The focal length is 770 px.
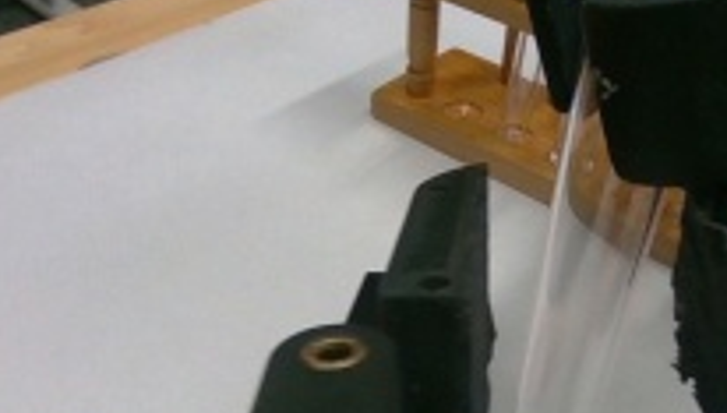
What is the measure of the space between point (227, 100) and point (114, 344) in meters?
0.159

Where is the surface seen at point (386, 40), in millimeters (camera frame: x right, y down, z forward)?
(15, -98, 457)

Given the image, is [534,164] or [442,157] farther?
[442,157]

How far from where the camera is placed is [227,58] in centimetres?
43.9

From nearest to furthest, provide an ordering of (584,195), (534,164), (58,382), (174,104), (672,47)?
(672,47) < (584,195) < (58,382) < (534,164) < (174,104)

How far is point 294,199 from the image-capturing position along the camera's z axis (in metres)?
0.343

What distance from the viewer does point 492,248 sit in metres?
0.315

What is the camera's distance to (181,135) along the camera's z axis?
381mm

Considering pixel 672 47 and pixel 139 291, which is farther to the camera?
pixel 139 291

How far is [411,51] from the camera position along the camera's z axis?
14.50 inches

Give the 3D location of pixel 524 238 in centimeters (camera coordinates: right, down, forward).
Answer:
(6.9, 1.4, 32.1)

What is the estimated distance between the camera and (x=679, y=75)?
0.230 feet

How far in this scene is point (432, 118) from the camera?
1.199 feet

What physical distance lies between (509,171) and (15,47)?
0.309 metres

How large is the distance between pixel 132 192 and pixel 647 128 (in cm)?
30.0

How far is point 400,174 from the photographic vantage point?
14.07 inches

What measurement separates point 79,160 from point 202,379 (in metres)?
0.143

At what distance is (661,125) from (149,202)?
29.3cm

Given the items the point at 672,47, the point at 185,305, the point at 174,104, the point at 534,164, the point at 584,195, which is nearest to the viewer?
the point at 672,47

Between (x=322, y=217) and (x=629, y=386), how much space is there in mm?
146

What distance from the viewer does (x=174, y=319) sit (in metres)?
0.292

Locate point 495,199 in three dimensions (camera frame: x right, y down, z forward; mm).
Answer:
(60, -3, 341)

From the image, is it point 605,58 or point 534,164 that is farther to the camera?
point 534,164
